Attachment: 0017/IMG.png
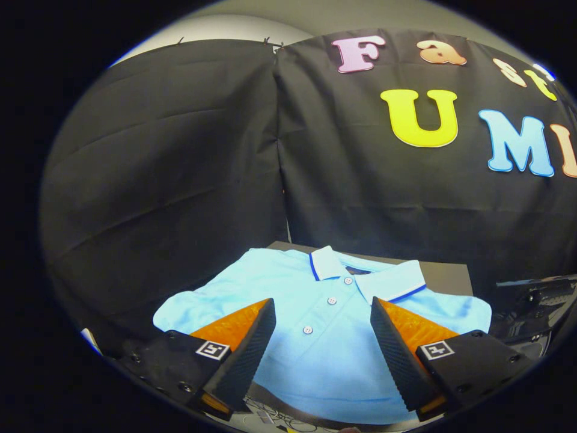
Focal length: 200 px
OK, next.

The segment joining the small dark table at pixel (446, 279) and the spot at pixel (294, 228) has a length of 30.1 inches.
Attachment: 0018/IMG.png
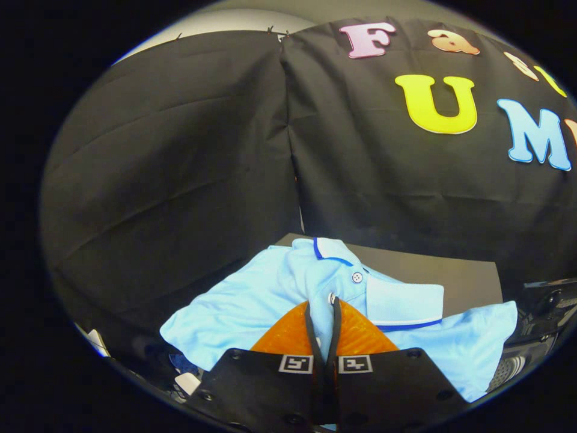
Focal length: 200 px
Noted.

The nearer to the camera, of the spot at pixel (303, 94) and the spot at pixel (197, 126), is the spot at pixel (197, 126).
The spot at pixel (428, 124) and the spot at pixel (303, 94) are 20.2 inches apart.
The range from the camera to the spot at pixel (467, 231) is 20.7 inches.
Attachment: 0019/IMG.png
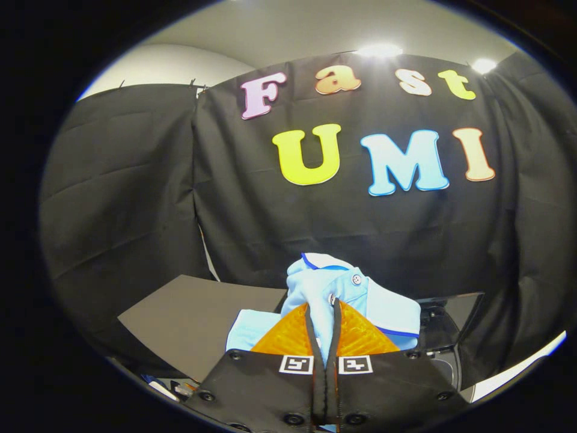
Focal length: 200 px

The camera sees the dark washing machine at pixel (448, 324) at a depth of 8.3 inches.
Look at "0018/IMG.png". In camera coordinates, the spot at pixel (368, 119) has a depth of 24.5 inches.
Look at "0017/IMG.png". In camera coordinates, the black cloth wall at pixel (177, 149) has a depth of 20.9 inches.
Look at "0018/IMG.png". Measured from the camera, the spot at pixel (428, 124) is 20.3 inches away.
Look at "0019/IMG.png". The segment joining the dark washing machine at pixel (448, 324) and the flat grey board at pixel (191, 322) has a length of 19.4 inches.
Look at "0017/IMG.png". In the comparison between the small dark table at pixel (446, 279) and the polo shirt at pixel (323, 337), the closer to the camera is the polo shirt.
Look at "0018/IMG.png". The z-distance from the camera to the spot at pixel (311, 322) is 4.0 inches.
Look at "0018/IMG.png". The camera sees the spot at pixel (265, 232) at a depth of 29.9 inches.
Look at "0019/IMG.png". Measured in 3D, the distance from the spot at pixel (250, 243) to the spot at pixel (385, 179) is 28.6 inches.
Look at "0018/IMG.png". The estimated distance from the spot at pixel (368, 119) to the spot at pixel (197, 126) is 23.8 inches.
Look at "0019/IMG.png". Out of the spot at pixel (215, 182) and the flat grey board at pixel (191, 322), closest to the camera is the flat grey board at pixel (191, 322).
